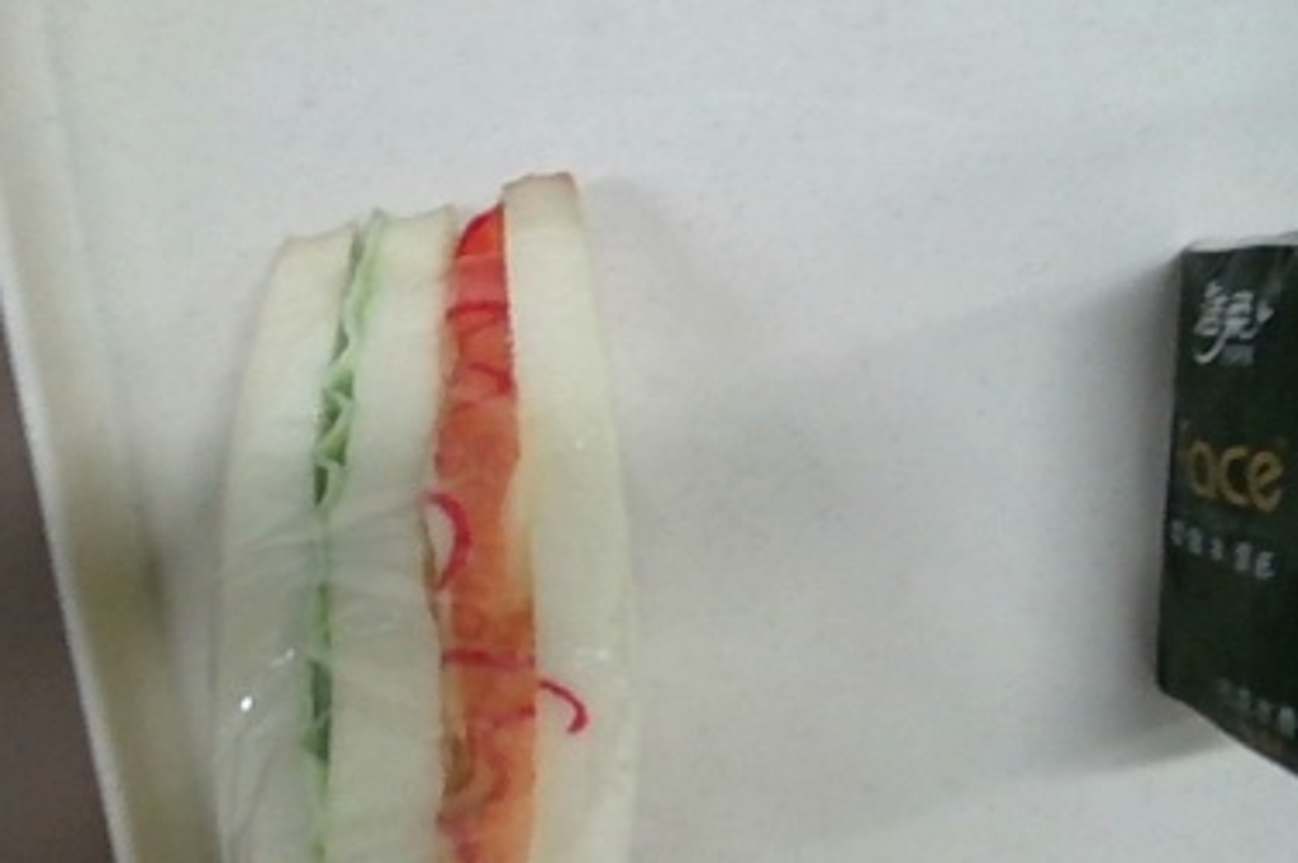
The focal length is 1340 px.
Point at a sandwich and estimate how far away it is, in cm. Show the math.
Pixel: (426, 692)
Endpoints: (217, 716), (638, 703)
Span in pixels = √((638 - 217)² + (716 - 703)²) = 421 px
Physical span ≈ 4.6 cm
Distance from the camera = focal length × physical span / span in pixels = 1340 × 4.6 / 421 = 14.6 cm
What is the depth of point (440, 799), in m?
0.134
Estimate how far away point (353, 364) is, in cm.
16.6
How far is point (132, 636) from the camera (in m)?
0.217
